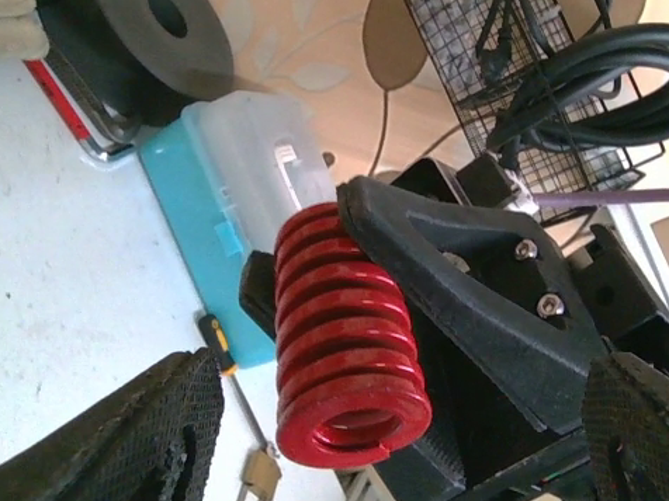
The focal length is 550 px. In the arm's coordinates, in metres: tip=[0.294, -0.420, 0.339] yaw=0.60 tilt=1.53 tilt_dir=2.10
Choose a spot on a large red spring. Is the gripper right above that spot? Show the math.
Large red spring: at (354, 403)
Spot straight below the gripper: (357, 403)
Gap right in the picture ≈ 0.001 m
Gap up in the picture ≈ 0.002 m
Picture right, in the arm's axes = (cos(yaw), sin(yaw)) = (cos(0.60), sin(0.60)) = (0.825, 0.565)
Picture up, in the arm's axes = (-sin(yaw), cos(yaw)) = (-0.565, 0.825)
Move = gap right * picture right + gap up * picture up = 0.001 * (0.825, 0.565) + 0.002 * (-0.565, 0.825) = (0.000, 0.002) m
Target = tip + move = (0.294, -0.420) + (0.000, 0.002) = (0.294, -0.418) m
Distance to move = sqrt(0.000^2 + 0.002^2) = 0.002 m
Lined up (within 0.02 m)? 0.002 < 0.02, so yes
